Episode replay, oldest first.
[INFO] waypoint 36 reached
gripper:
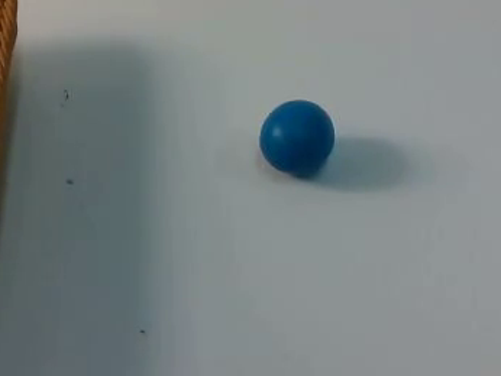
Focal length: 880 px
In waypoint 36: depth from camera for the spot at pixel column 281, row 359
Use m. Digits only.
0.429
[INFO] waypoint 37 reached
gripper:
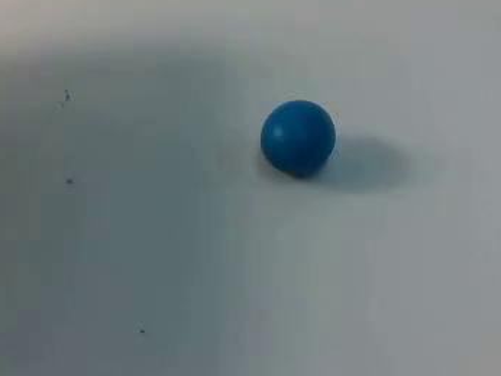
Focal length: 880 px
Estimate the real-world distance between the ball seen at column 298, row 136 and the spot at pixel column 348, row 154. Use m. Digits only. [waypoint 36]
0.043
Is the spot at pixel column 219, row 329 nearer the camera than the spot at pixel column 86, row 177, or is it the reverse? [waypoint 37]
spot at pixel column 219, row 329
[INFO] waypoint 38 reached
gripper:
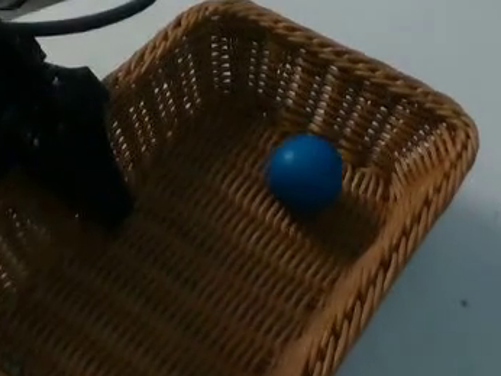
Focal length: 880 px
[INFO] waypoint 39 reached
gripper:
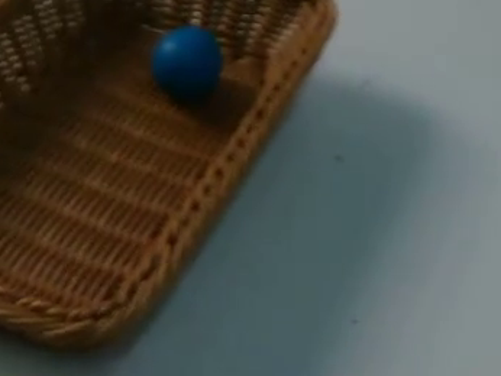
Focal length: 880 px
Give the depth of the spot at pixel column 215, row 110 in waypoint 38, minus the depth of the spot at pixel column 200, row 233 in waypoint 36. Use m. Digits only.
0.102
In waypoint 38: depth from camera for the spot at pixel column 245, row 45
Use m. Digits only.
0.568
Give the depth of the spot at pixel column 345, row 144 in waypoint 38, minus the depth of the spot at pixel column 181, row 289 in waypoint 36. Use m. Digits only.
0.105
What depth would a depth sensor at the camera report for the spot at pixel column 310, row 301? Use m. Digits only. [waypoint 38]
0.497
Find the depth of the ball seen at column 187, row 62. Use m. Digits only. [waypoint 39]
0.543
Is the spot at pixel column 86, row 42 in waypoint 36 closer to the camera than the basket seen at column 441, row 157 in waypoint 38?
No
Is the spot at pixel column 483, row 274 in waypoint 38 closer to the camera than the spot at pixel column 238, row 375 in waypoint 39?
No
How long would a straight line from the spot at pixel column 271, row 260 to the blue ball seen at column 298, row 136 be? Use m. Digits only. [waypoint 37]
0.071
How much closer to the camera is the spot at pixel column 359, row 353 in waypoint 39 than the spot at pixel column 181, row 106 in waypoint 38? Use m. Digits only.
0.108
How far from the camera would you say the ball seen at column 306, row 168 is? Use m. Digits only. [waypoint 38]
0.509
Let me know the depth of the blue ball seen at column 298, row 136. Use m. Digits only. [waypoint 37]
0.492
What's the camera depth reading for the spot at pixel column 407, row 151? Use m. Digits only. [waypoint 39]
0.563
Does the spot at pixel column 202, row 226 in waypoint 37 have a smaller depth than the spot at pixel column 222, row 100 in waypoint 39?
Yes
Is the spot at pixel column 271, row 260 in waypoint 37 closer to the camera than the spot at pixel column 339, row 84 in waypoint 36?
Yes
